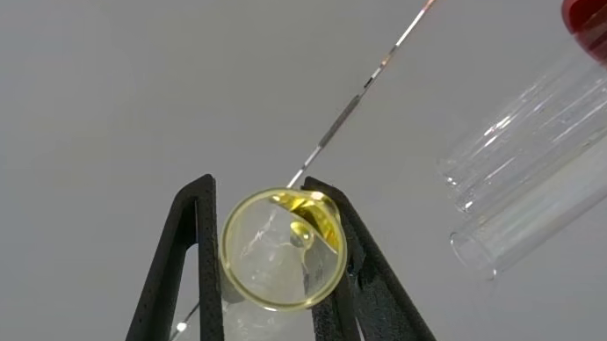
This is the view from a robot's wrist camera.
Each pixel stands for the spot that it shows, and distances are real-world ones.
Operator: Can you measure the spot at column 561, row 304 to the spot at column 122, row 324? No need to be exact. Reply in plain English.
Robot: The distance is about 36 centimeters.
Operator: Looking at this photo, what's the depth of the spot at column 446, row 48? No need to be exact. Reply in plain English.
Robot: 44 centimeters, roughly.
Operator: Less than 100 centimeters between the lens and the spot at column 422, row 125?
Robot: yes
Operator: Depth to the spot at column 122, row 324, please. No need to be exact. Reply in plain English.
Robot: Around 46 centimeters.
